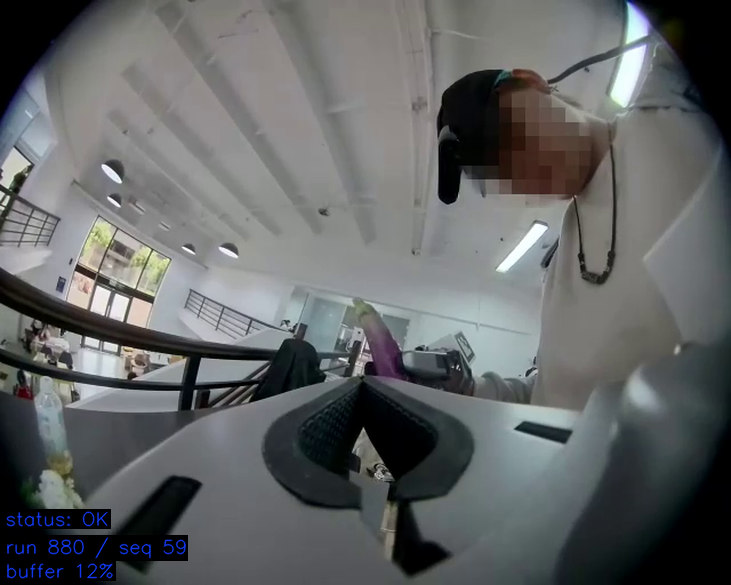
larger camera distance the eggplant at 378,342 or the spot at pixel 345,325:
spot at pixel 345,325
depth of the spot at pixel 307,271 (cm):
439
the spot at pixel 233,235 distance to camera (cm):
477
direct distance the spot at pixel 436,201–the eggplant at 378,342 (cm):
262
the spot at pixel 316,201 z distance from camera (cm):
327
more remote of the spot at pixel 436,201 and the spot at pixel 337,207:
spot at pixel 337,207
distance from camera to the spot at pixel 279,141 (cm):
207
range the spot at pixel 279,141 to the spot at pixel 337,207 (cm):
161
